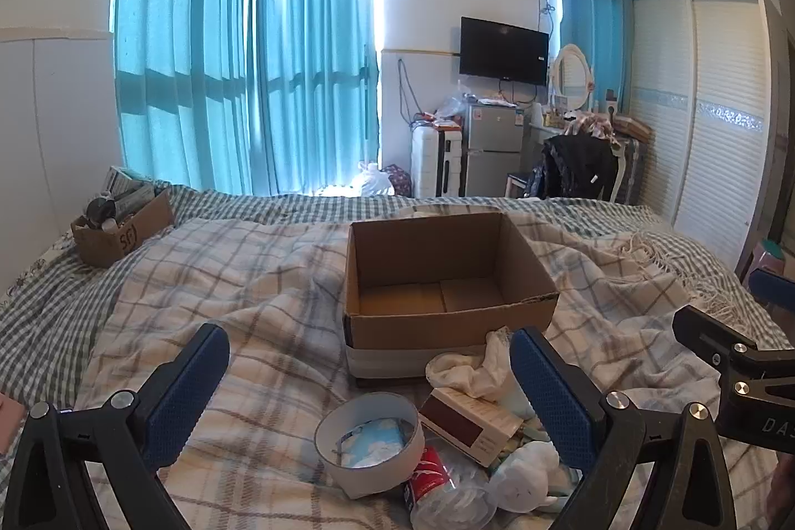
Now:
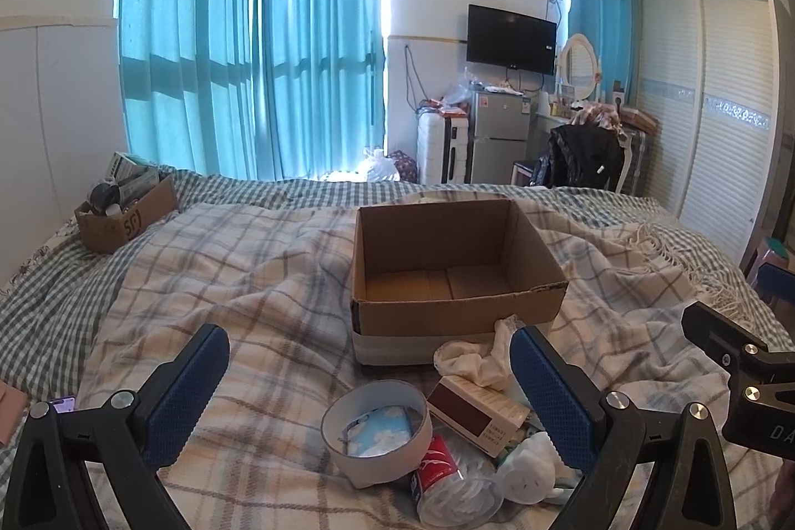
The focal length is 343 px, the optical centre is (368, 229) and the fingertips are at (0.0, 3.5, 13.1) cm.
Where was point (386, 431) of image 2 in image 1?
[379, 442]
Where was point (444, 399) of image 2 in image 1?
[436, 411]
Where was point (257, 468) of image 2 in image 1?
[252, 478]
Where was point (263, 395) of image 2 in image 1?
[258, 407]
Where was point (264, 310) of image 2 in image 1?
[258, 324]
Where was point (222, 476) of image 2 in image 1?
[217, 486]
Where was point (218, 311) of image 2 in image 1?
[214, 323]
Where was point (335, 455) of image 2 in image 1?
[329, 467]
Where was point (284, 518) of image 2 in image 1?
[279, 527]
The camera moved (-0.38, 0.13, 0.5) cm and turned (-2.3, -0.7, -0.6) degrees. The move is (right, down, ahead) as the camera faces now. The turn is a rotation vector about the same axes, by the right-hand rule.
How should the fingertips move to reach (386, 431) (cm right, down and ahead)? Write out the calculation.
In image 1: (379, 442)
Lens distortion: too large to triangulate
Estimated depth ≈ 22.4 cm
Right of the camera ≈ 1.4 cm
Down from the camera ≈ 15.1 cm
Offset = (right, down, depth) − fingertips = (1.4, 15.1, 22.4) − (0.0, 3.5, 13.1) = (1.4, 11.6, 9.3) cm
If I closed now, would that point be between the fingertips? no
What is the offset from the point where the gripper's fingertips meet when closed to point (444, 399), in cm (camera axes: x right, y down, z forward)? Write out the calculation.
In image 1: (436, 411)
Lens distortion: too large to triangulate
Estimated depth ≈ 23.5 cm
Right of the camera ≈ 5.8 cm
Down from the camera ≈ 13.0 cm
Offset = (right, down, depth) − fingertips = (5.8, 13.0, 23.5) − (0.0, 3.5, 13.1) = (5.8, 9.5, 10.4) cm
If I closed now, would that point be between the fingertips? no
